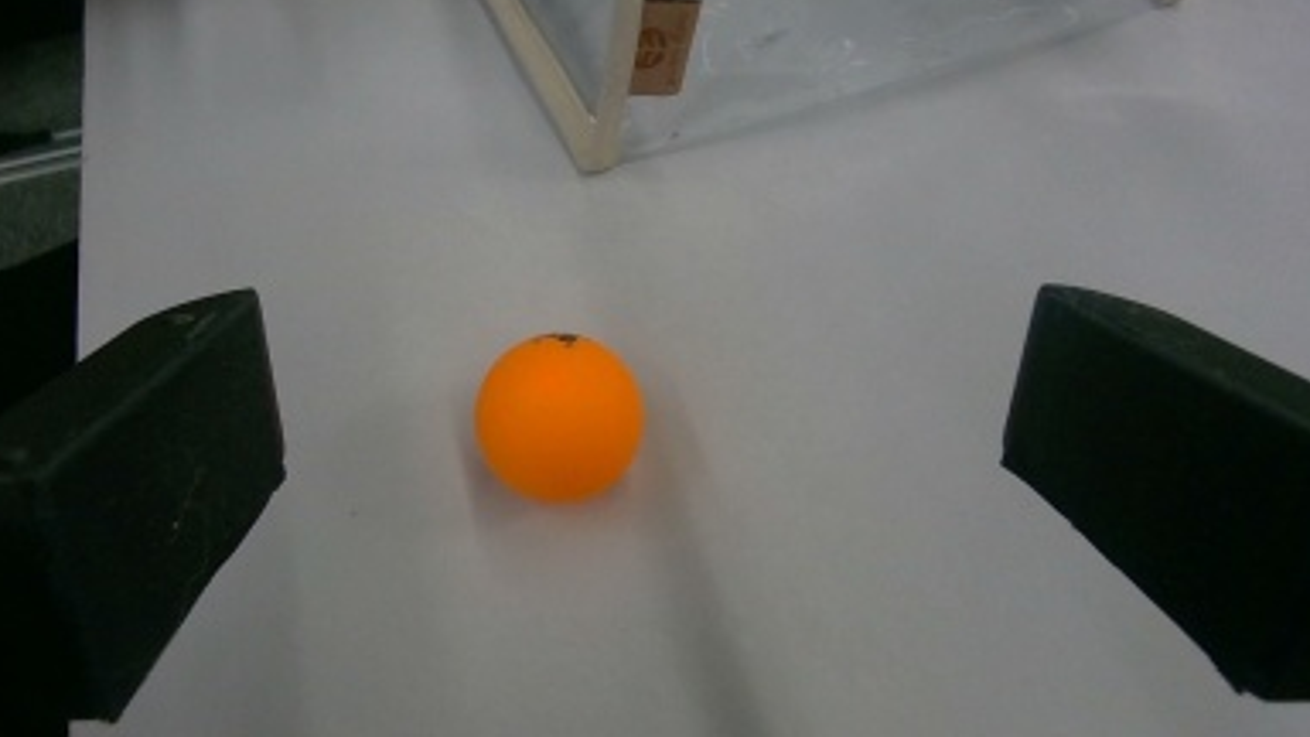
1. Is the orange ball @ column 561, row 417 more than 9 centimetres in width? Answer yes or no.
no
